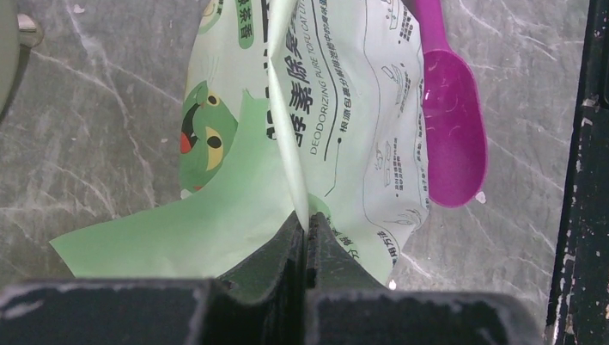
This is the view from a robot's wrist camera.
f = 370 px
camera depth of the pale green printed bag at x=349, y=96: 16.7 cm.
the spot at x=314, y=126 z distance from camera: 14.8 cm.
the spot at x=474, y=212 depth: 30.8 cm.
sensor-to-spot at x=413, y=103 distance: 21.8 cm.
